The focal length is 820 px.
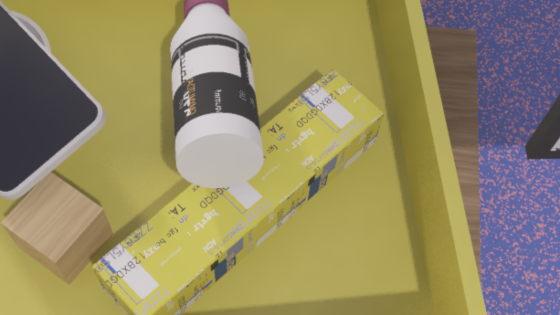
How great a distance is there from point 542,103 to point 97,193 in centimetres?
31.4

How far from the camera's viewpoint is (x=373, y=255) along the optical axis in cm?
52.1

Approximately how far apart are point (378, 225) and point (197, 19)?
17.4 centimetres

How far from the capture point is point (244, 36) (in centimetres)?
51.8

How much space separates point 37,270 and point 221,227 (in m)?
0.121

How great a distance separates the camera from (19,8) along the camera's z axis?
0.594 meters

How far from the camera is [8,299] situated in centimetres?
49.9

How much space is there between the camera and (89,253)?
505mm

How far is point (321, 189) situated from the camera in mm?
538

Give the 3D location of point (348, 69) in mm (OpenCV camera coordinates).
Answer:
(49, -62, 582)

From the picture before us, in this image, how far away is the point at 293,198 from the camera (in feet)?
1.655

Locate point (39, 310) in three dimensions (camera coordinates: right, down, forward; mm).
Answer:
(-145, 92, 497)

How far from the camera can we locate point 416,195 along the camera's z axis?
529 mm
